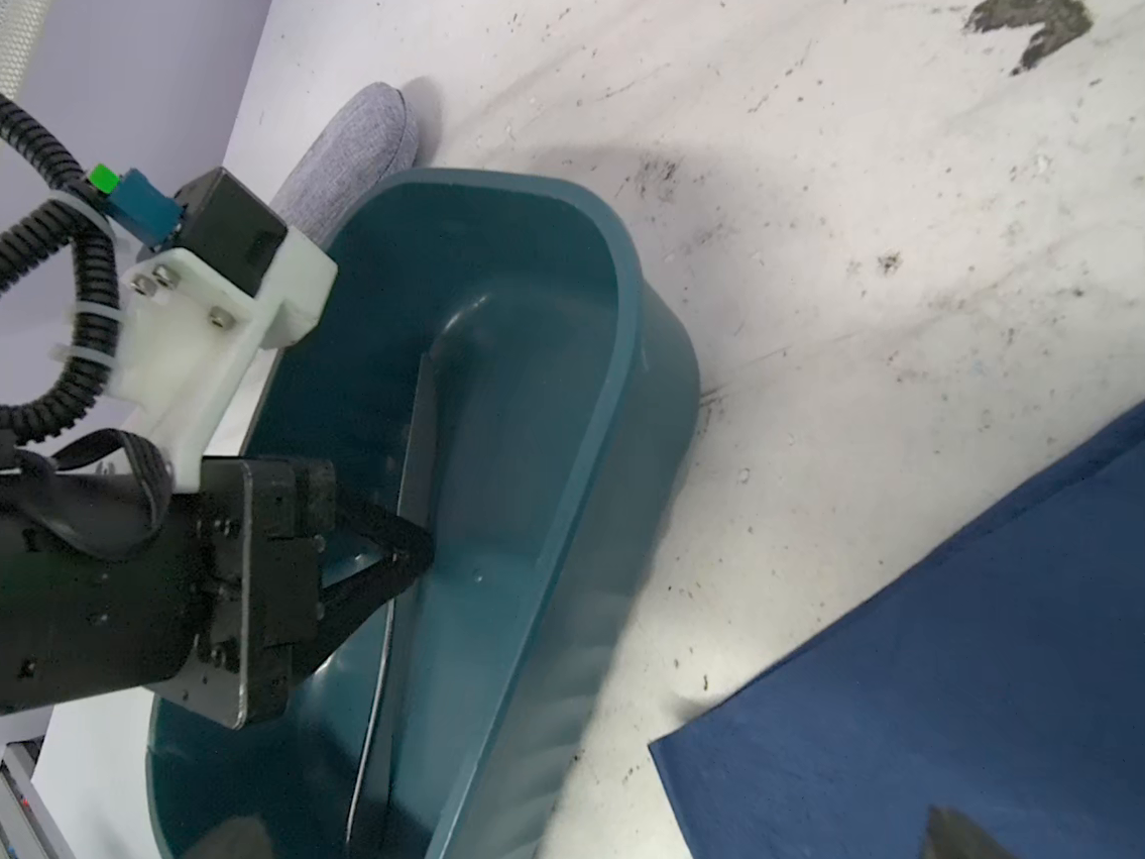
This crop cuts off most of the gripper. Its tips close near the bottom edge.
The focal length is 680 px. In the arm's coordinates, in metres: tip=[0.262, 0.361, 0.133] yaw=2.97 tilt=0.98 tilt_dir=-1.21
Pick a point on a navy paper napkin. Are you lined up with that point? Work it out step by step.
Navy paper napkin: pixel (1039, 661)
Spot straight below the gripper: (827, 780)
Offset right in the picture ≈ 0.052 m
Offset up in the picture ≈ 0.025 m
Picture right, in the arm's axes = (cos(yaw), sin(yaw)) = (cos(2.97), sin(2.97)) = (-0.985, 0.171)
Picture up, in the arm's axes = (-sin(yaw), cos(yaw)) = (-0.171, -0.985)
Move = offset right × picture right + offset up × picture up = 0.052 × (-0.985, 0.171) + 0.025 × (-0.171, -0.985) = (-0.055, -0.016) m
Target = tip + move = (0.262, 0.361) + (-0.055, -0.016) = (0.207, 0.345) m
Length of the move = √((-0.055)² + (-0.016)²) = 0.057 m
Lined up (within 0.02 m)? 0.057 ≥ 0.02, so no
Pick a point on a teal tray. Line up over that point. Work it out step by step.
Teal tray: pixel (568, 526)
Spot straight below the gripper: (827, 780)
Offset right in the picture ≈ -0.035 m
Offset up in the picture ≈ 0.057 m
Picture right, in the arm's axes = (cos(yaw), sin(yaw)) = (cos(2.97), sin(2.97)) = (-0.985, 0.171)
Picture up, in the arm's axes = (-sin(yaw), cos(yaw)) = (-0.171, -0.985)
Move = offset right × picture right + offset up × picture up = -0.035 × (-0.985, 0.171) + 0.057 × (-0.171, -0.985) = (0.025, -0.062) m
Target = tip + move = (0.262, 0.361) + (0.025, -0.062) = (0.287, 0.299) m
Length of the move = √(0.025² + (-0.062)²) = 0.067 m
Lined up before moving (within 0.02 m)? 0.067 ≥ 0.02, so no
